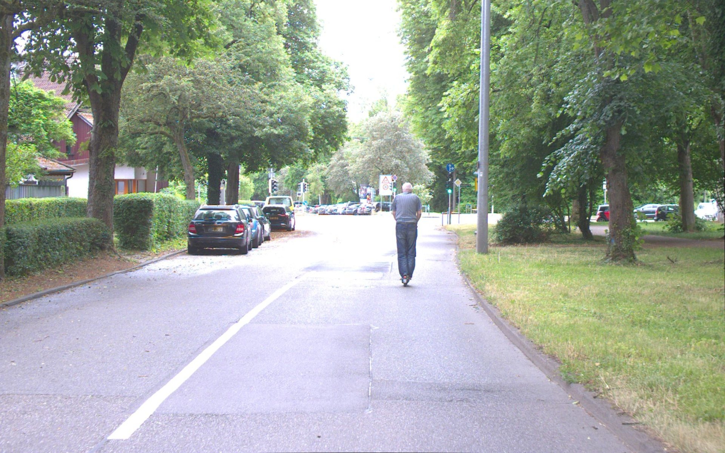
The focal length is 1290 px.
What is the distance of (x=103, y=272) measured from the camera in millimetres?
26701

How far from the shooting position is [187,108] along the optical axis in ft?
164

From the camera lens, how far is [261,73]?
5973 cm

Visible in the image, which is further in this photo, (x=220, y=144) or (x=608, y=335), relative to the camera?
(x=220, y=144)

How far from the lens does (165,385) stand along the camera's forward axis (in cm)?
1088

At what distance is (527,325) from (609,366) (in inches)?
147

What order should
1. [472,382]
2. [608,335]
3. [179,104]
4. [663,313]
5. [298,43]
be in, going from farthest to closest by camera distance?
1. [298,43]
2. [179,104]
3. [663,313]
4. [608,335]
5. [472,382]

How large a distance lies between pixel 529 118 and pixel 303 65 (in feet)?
81.8

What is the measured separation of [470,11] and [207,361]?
28788 mm

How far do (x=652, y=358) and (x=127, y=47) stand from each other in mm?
20925

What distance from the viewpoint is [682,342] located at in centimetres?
1366

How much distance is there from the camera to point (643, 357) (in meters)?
12.1

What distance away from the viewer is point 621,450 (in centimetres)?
823

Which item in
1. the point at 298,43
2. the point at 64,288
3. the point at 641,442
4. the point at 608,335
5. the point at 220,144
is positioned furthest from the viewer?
the point at 298,43

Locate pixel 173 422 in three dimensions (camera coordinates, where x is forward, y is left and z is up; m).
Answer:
(9.15, 1.32, -1.41)

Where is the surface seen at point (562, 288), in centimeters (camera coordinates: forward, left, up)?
(2141, -336, -109)

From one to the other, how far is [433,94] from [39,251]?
141 ft

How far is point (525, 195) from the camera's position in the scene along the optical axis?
2027 inches

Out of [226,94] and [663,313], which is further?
[226,94]

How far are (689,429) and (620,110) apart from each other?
20.3 metres

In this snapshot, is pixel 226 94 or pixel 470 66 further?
pixel 226 94

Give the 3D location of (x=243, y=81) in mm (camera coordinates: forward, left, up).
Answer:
(49785, 4476, 5362)

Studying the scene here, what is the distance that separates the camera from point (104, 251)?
29.6m
